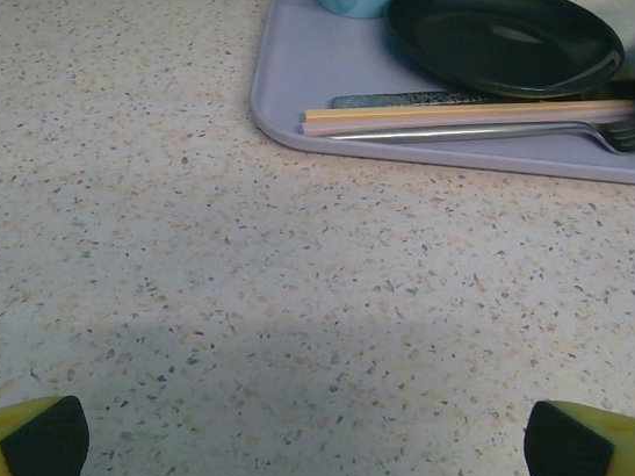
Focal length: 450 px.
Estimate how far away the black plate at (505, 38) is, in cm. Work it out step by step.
Actual size ≈ 14.9 cm
Opposite edges: (386, 19), (624, 58)
Apparent size = √((624 − 386)² + (58 − 19)²) = 241 px
Distance from the camera = focal length × actual size / apparent size = 450 × 14.9 / 241 = 27.8 cm
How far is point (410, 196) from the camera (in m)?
0.227
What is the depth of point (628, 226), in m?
0.225
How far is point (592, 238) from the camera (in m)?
0.219
